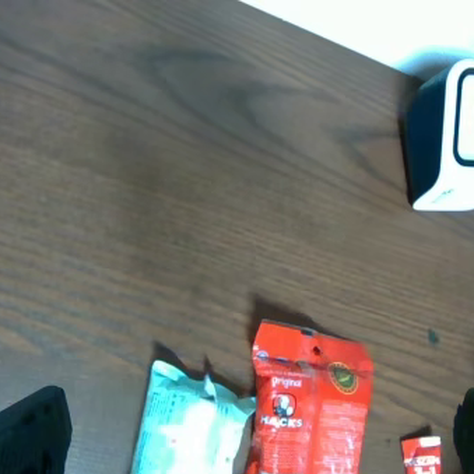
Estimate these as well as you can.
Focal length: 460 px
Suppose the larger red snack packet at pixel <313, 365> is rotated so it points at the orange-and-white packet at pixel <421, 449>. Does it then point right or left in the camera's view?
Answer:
right
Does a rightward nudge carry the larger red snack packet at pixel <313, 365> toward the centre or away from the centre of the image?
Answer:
away from the centre
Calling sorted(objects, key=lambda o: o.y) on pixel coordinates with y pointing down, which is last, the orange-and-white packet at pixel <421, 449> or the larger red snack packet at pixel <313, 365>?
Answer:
the orange-and-white packet
